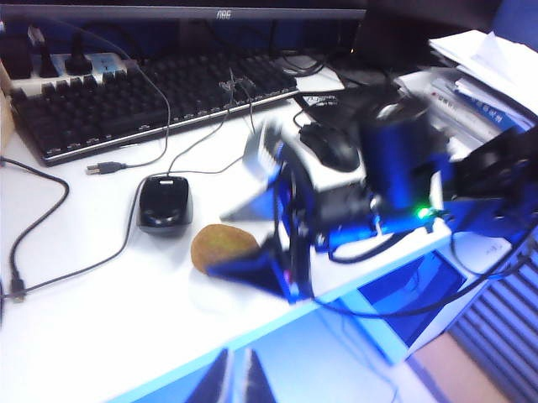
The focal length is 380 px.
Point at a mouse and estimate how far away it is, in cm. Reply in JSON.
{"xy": [165, 203], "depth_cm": 41.1}
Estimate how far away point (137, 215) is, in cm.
40.0
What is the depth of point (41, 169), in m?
0.472
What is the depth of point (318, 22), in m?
0.884
